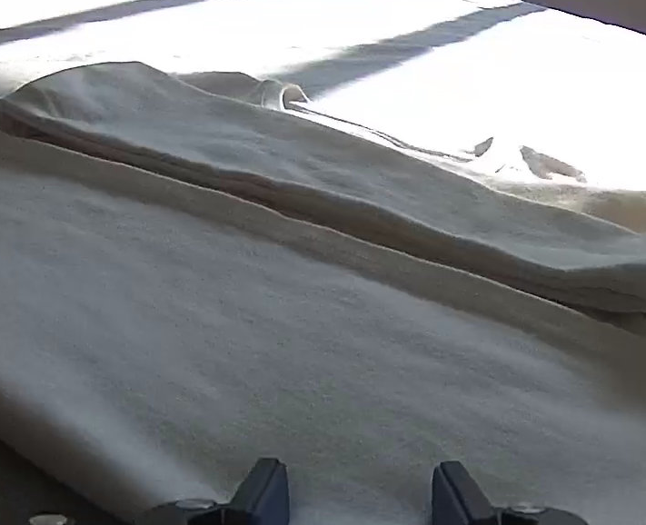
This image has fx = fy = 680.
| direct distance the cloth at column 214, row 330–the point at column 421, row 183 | 155 mm. |
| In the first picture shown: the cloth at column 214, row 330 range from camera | 209 mm. |
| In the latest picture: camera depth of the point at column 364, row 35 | 690 mm. |
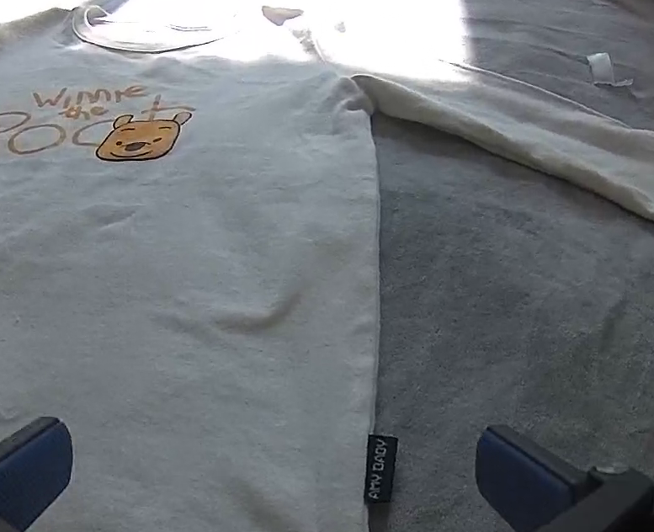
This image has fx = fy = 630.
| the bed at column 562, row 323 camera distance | 244 mm. |
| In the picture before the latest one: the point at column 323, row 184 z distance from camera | 309 mm. |
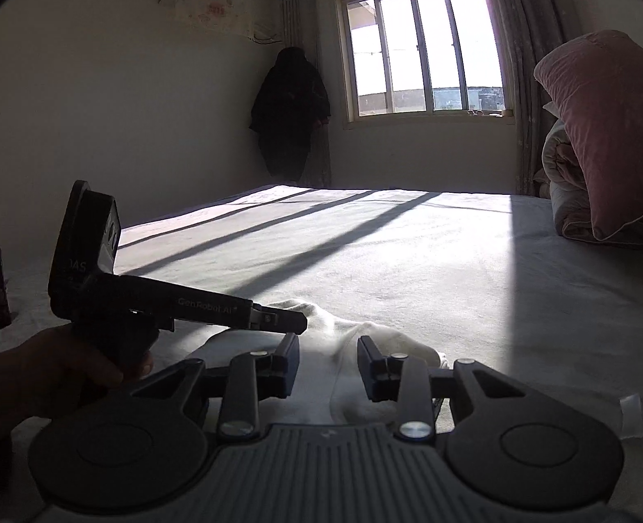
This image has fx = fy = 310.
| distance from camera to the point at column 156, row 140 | 1668 mm. |
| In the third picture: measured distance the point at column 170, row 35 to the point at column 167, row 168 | 994 mm. |
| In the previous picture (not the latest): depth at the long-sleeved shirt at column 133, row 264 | 261 mm. |
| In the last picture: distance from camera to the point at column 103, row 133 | 1340 mm. |
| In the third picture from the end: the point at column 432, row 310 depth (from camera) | 233 mm. |
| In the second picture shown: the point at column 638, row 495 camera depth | 78 mm. |
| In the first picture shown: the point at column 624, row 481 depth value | 150 mm. |
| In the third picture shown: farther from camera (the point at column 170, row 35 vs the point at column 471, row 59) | The point at column 471, row 59. |
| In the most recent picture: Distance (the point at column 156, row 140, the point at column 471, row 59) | 2357 mm. |
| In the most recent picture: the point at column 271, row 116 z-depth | 2202 mm. |
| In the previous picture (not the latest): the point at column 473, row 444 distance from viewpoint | 201 mm. |
